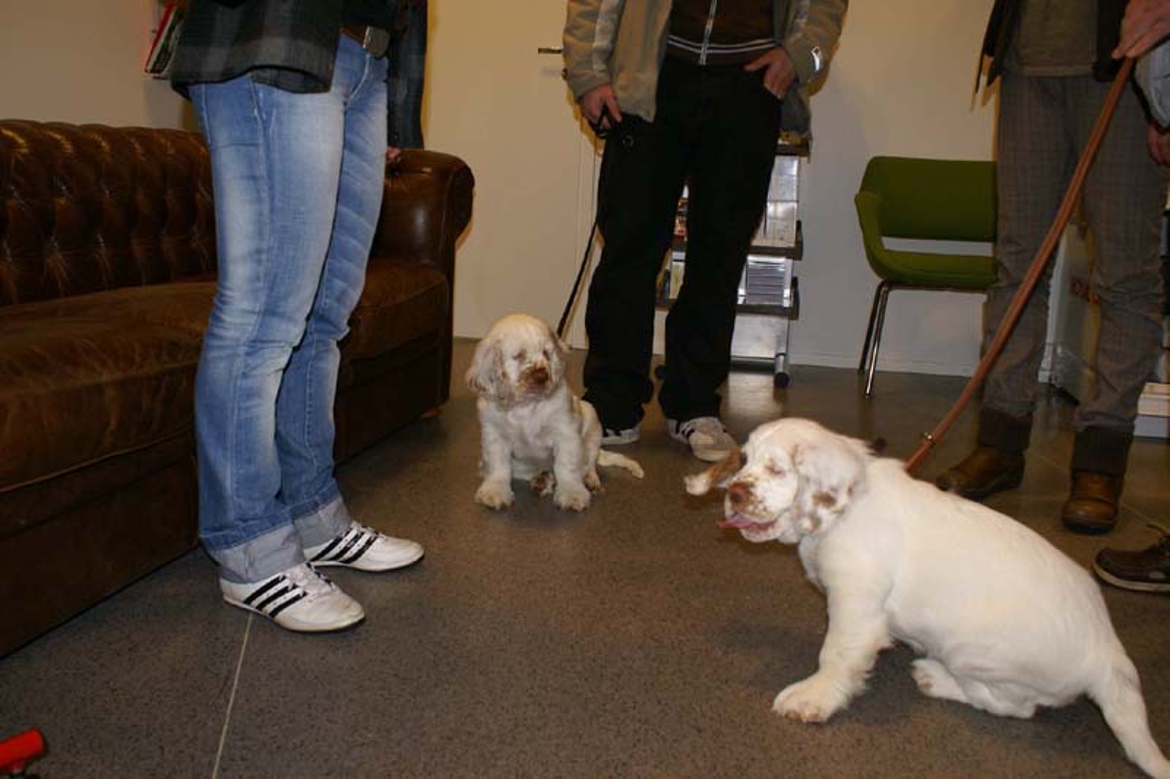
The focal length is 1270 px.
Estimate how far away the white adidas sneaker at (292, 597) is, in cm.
216.8
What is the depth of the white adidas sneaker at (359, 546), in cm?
242.0
